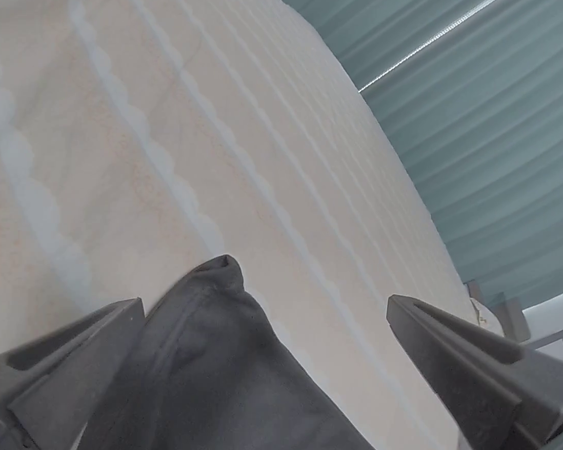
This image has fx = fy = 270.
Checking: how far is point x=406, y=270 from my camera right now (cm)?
45.1 centimetres.

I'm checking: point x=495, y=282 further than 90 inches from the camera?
No.

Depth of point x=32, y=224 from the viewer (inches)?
3.3 inches.

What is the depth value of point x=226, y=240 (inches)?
6.6 inches.

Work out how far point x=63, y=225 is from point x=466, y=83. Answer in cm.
150.7 centimetres.

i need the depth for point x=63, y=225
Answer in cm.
9.5 centimetres.

